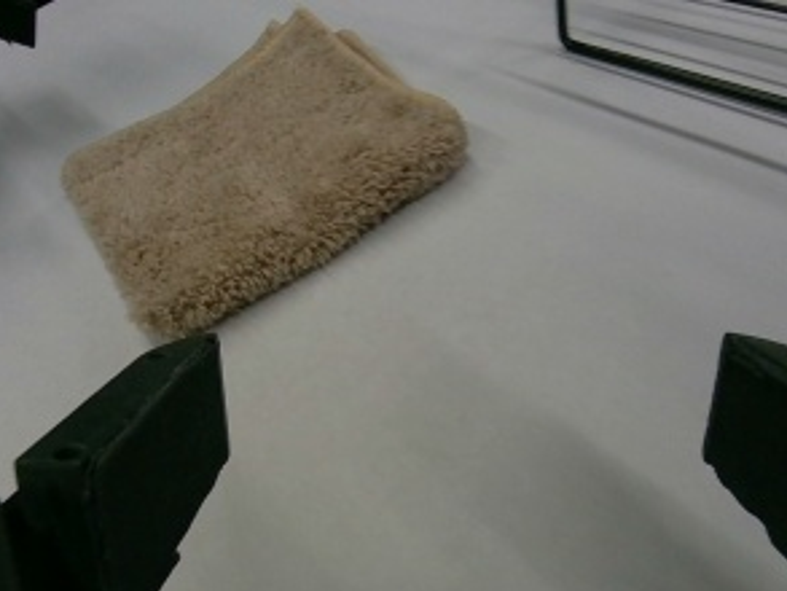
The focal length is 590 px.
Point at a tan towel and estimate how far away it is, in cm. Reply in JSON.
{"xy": [235, 189], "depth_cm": 20.9}
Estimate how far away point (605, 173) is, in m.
0.193
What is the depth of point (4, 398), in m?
0.195
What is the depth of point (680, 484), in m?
0.131
